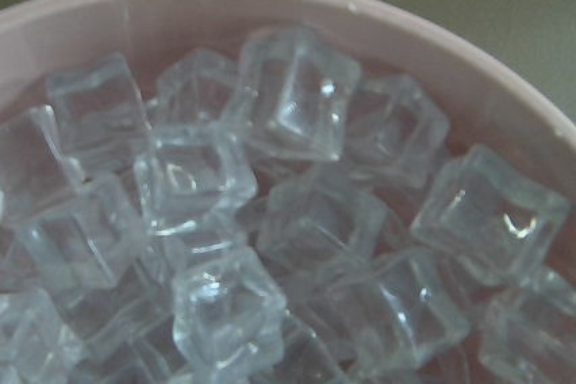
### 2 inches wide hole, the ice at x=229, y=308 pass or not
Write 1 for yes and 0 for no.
1

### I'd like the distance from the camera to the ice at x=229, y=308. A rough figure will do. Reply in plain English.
Relative to the camera, the ice at x=229, y=308 sits at a depth of 0.16 meters.

